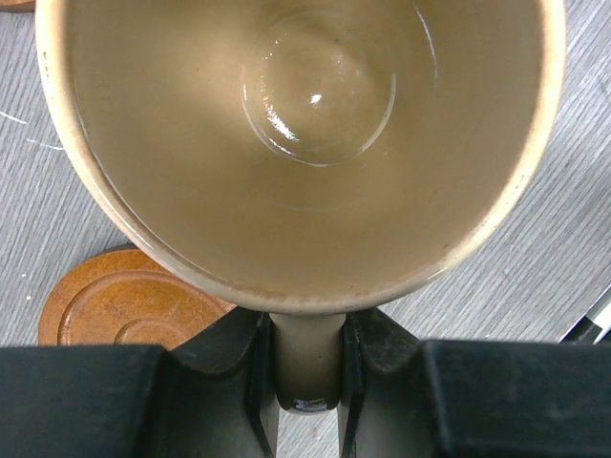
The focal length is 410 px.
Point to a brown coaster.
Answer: (x=124, y=301)
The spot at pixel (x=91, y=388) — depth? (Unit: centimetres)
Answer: 3.2
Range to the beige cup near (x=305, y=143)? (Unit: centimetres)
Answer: 14.1
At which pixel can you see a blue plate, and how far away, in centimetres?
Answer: can't see any blue plate
